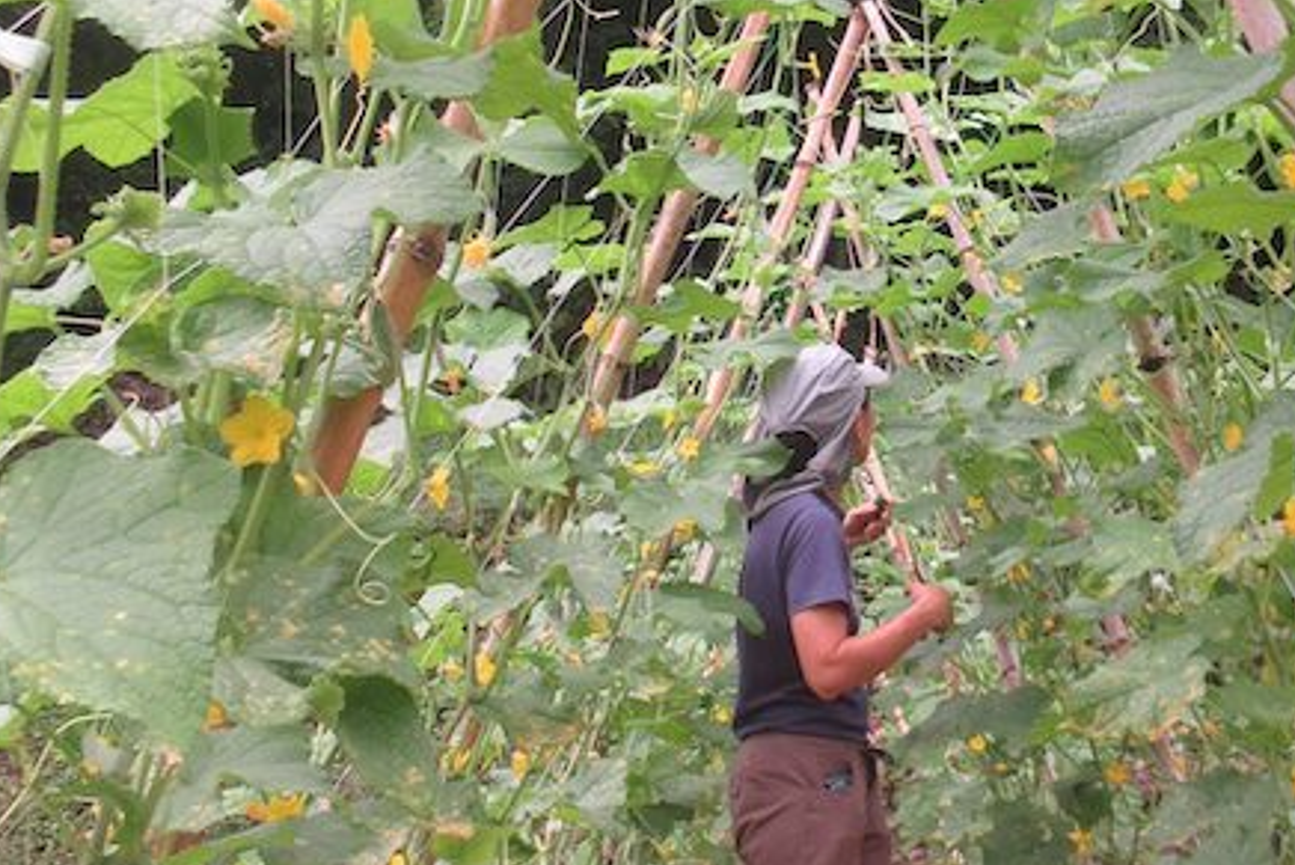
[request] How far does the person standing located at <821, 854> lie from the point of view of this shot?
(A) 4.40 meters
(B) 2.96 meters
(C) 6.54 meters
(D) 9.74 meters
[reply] A
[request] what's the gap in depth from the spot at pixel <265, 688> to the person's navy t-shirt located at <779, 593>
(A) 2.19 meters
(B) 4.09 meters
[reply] A
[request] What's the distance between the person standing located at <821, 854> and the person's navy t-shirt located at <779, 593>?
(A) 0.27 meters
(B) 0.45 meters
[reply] B
